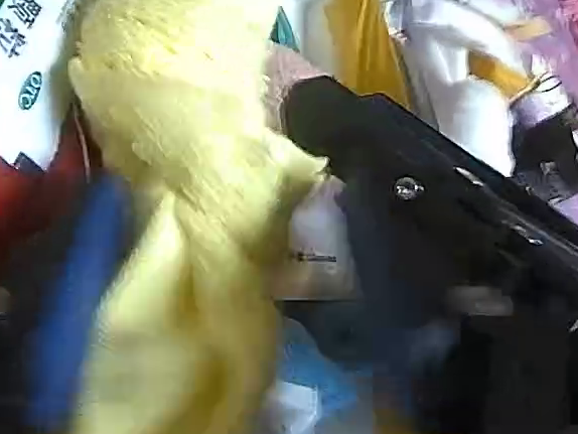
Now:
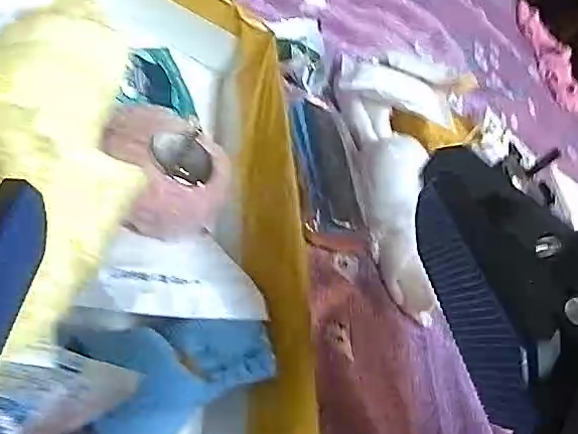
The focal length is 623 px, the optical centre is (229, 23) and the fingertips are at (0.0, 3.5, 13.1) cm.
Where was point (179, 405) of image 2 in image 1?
[316, 397]
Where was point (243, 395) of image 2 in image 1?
[374, 385]
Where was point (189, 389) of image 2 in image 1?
[327, 378]
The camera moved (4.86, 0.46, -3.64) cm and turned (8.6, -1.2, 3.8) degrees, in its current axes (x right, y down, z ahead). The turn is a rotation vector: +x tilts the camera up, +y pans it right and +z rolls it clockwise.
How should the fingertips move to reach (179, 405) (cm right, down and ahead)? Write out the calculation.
Same point in image 1: (316, 397)
Lens distortion: too large to triangulate
Depth ≈ 15.5 cm
Right of the camera ≈ -1.4 cm
Down from the camera ≈ 11.0 cm
From the fingertips = (right, down, depth) - fingertips = (-1.4, 11.0, 15.5) - (0.0, 3.5, 13.1) = (-1.4, 7.5, 2.4) cm
Between the fingers? no
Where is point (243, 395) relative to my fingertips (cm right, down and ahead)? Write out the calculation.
Same point in image 1: (374, 385)
Lens distortion: too large to triangulate
Depth ≈ 17.8 cm
Right of the camera ≈ 0.4 cm
Down from the camera ≈ 12.2 cm
From the fingertips = (right, down, depth) - fingertips = (0.4, 12.2, 17.8) - (0.0, 3.5, 13.1) = (0.4, 8.7, 4.7) cm
Between the fingers? no
